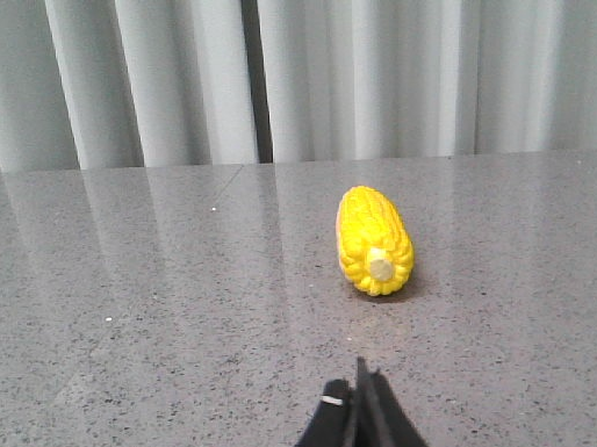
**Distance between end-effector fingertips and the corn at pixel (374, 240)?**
248 mm.

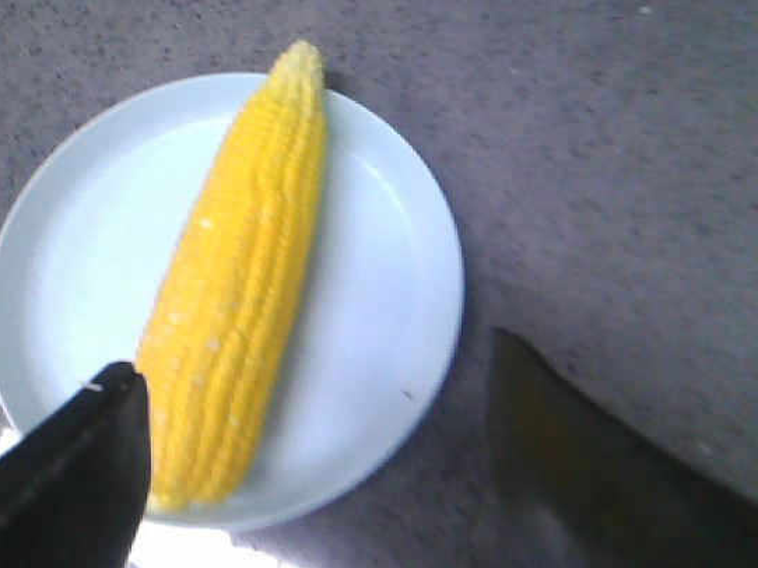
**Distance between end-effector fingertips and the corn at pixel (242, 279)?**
121 mm.

